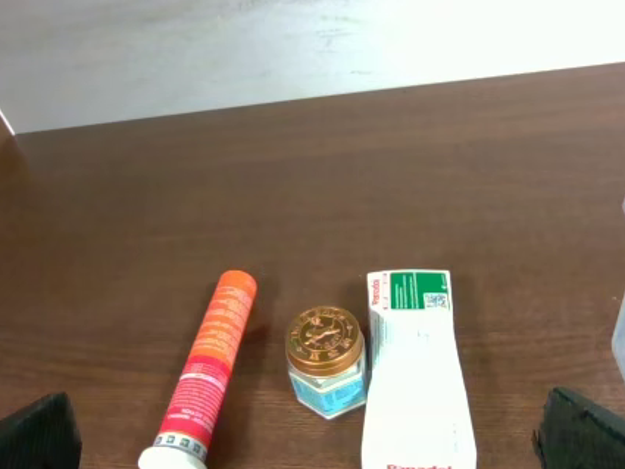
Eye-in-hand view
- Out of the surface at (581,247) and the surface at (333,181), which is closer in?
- The surface at (581,247).
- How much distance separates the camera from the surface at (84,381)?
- Around 31.0 cm.
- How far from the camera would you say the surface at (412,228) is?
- Around 37.7 cm.
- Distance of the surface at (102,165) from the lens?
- Around 56.5 cm.
